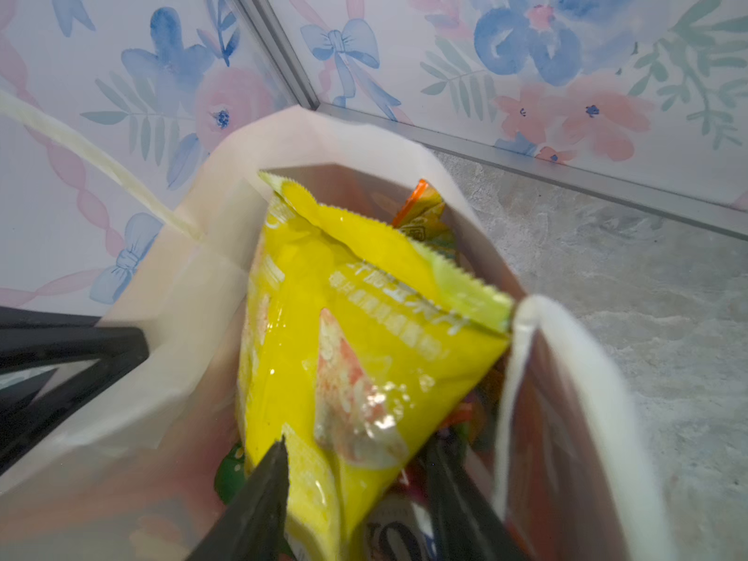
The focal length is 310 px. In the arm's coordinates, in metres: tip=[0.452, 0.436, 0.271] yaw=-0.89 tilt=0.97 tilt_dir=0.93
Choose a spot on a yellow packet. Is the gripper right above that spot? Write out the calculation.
Yellow packet: at (374, 332)
Where the gripper would land: (355, 460)
Error right in the image: about 0.012 m
Error up in the image: about 0.030 m
Image right, in the arm's axes = (cos(yaw), sin(yaw)) = (cos(-0.89), sin(-0.89)) = (0.629, -0.777)
Image up, in the arm's axes = (-sin(yaw), cos(yaw)) = (0.777, 0.629)
Move = error right * image right + error up * image up = 0.012 * (0.629, -0.777) + 0.030 * (0.777, 0.629) = (0.031, 0.010) m
Goal = tip + move = (0.452, 0.436) + (0.031, 0.010) = (0.483, 0.446) m
Length of the move = sqrt(0.031^2 + 0.010^2) = 0.033 m
Lined up (within 0.02 m)? 0.033 >= 0.02, so no
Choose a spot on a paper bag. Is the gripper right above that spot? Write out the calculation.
Paper bag: at (131, 474)
Where the gripper would land: (355, 460)
Error right in the image: about -0.137 m
Error up in the image: about -0.007 m
Image right, in the arm's axes = (cos(yaw), sin(yaw)) = (cos(-0.89), sin(-0.89)) = (0.629, -0.777)
Image up, in the arm's axes = (-sin(yaw), cos(yaw)) = (0.777, 0.629)
Move = error right * image right + error up * image up = -0.137 * (0.629, -0.777) + (-0.007) * (0.777, 0.629) = (-0.092, 0.102) m
Goal = tip + move = (0.452, 0.436) + (-0.092, 0.102) = (0.360, 0.538) m
Length of the move = sqrt((-0.092)^2 + 0.102^2) = 0.137 m
Lined up (within 0.02 m)? 0.137 >= 0.02, so no
